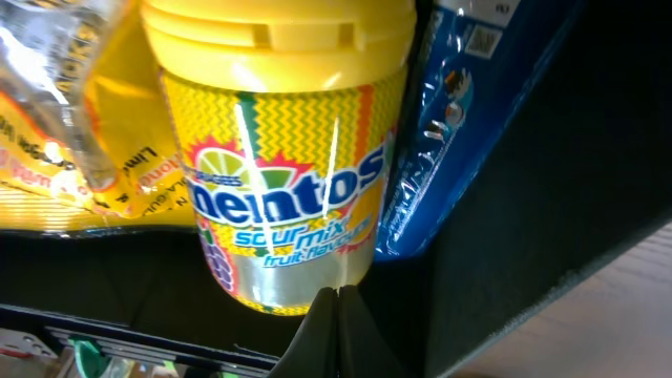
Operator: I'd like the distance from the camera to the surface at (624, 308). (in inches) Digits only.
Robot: 8.6
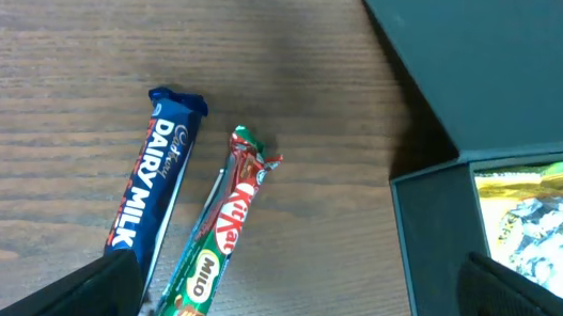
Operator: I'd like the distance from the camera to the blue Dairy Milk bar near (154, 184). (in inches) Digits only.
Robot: 7.8
